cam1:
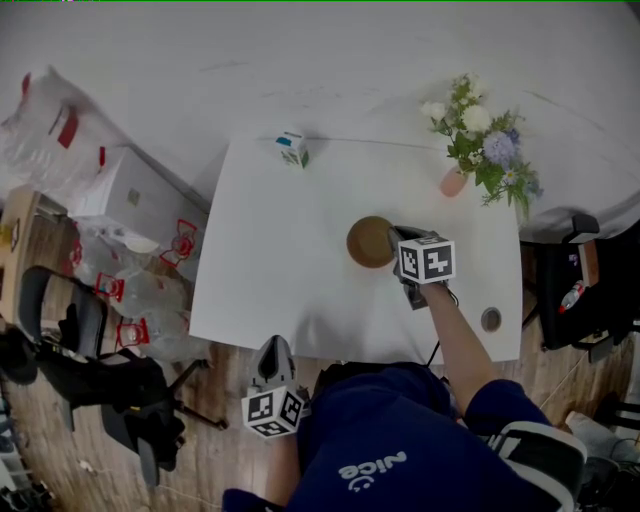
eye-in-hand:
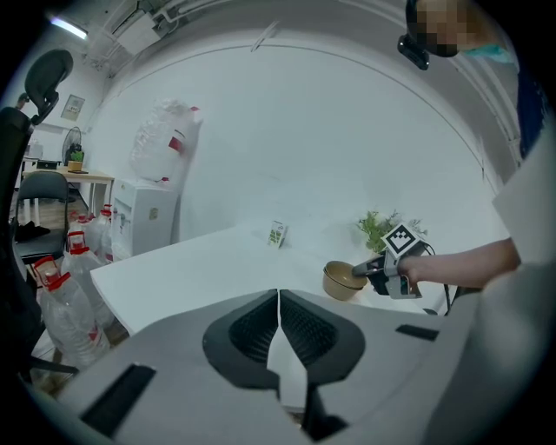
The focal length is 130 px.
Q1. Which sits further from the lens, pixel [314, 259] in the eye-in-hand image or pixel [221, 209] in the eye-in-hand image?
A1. Pixel [221, 209] in the eye-in-hand image

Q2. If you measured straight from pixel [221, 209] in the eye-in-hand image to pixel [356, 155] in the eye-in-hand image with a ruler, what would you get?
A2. 0.772 metres

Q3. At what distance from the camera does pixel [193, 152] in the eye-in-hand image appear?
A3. 0.667 metres

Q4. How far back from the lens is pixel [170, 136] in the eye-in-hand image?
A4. 0.501 metres

